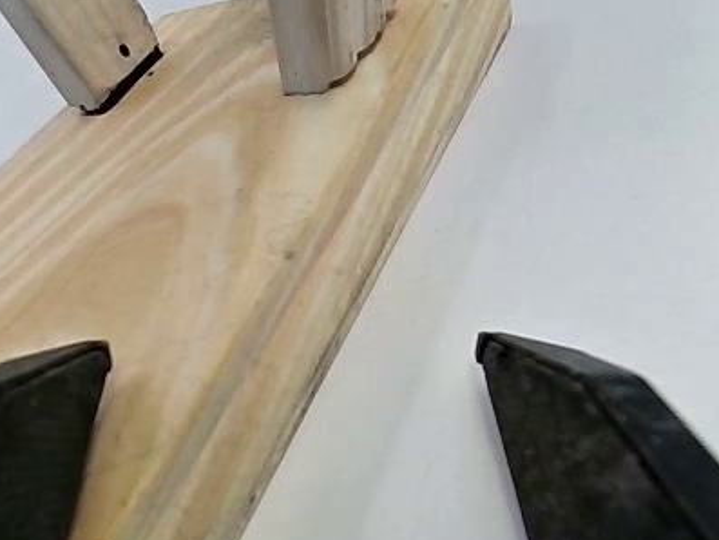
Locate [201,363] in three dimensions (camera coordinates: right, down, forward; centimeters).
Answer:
(-2.9, 1.7, 9.7)

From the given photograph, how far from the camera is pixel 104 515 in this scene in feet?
0.272

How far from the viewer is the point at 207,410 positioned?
94 mm

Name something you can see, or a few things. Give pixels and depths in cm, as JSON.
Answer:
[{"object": "seat board", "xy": [191, 249], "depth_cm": 12.1}]

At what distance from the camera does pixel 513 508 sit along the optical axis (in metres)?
0.092

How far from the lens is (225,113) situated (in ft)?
0.553

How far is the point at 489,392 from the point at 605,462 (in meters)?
0.034

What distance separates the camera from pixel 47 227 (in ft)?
0.503

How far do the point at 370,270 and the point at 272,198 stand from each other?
0.096 feet

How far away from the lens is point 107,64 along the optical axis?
0.205m

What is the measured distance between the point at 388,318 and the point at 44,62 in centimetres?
16.8

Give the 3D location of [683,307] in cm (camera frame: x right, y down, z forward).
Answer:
(6.1, 0.7, 10.9)

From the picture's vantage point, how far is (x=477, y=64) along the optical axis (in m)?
0.174

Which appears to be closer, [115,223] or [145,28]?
[115,223]

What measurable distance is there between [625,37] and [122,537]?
0.578ft

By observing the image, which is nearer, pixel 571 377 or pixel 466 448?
pixel 571 377

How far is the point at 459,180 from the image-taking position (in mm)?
151

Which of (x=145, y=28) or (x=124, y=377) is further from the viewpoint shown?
(x=145, y=28)
